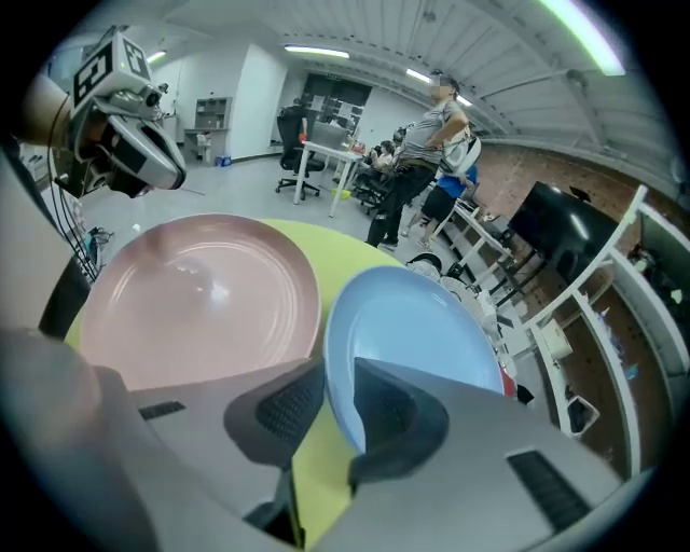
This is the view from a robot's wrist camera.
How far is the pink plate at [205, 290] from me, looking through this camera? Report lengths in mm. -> around 148 mm
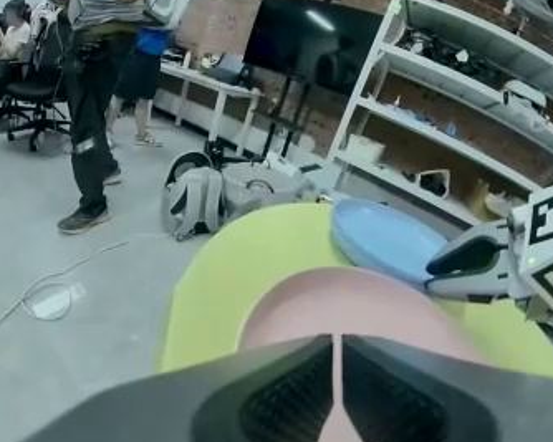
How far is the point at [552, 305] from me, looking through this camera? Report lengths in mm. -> around 131 mm
